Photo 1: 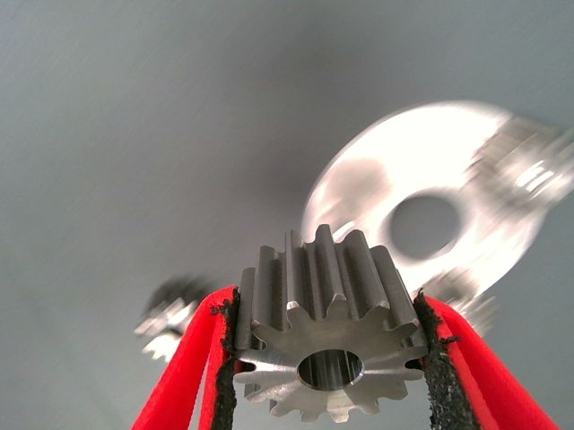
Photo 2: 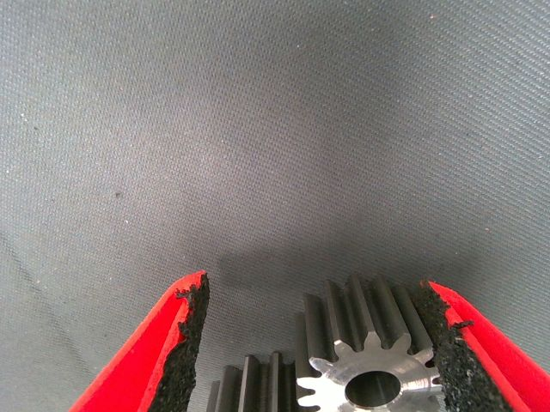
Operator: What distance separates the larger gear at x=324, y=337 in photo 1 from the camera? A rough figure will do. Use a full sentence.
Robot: The distance between the lens and the larger gear at x=324, y=337 in photo 1 is 0.08 m.
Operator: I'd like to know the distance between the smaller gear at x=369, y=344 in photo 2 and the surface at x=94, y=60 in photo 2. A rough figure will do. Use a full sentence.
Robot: In the real scene, the smaller gear at x=369, y=344 in photo 2 and the surface at x=94, y=60 in photo 2 are separated by 0.09 m, point to point.
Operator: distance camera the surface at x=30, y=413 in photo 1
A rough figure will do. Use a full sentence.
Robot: The distance between the lens and the surface at x=30, y=413 in photo 1 is 0.26 m.
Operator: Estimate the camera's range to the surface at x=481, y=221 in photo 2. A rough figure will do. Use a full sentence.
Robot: The z-distance from the camera to the surface at x=481, y=221 in photo 2 is 0.10 m.
